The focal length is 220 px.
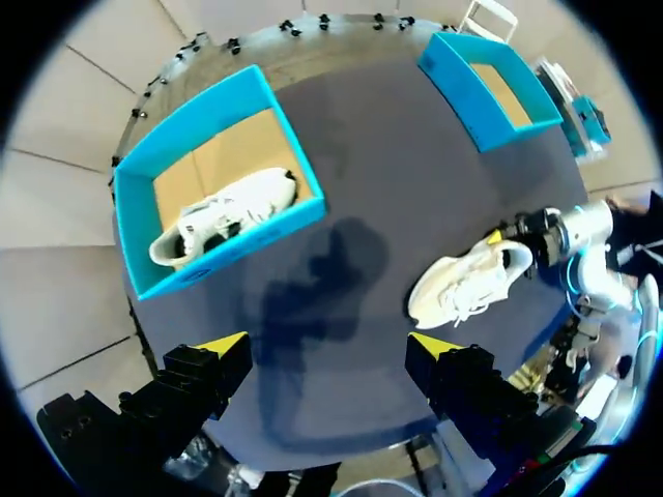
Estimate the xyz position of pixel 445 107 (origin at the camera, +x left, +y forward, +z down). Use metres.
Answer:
(-0.288, 0.397, -0.364)

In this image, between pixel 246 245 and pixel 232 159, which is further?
pixel 232 159

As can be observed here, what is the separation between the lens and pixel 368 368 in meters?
0.417

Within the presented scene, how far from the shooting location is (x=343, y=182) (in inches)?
16.02

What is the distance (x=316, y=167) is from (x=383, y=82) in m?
0.290

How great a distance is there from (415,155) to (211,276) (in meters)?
0.500

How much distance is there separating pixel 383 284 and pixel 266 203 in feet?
0.852

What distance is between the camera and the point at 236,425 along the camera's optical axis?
429 mm

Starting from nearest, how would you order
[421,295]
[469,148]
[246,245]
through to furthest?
[246,245]
[421,295]
[469,148]

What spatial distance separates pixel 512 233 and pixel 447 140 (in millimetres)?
253

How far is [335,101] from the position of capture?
0.402m

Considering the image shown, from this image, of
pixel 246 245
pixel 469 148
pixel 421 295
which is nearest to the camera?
pixel 246 245

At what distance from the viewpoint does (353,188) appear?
0.407m

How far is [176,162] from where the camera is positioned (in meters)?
0.403

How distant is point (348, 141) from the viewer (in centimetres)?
40.4

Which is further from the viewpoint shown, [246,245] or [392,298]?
[392,298]

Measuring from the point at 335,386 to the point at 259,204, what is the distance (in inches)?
15.82

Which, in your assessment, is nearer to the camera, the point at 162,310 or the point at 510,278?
the point at 510,278

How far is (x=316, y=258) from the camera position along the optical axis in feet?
1.352

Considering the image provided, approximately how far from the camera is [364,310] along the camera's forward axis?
414 mm

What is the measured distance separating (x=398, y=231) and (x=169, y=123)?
50.5 cm

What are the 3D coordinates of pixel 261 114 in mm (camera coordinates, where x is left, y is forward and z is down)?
(151, 397, -308)

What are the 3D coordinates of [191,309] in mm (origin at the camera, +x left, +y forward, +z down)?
(317, 419, 127)
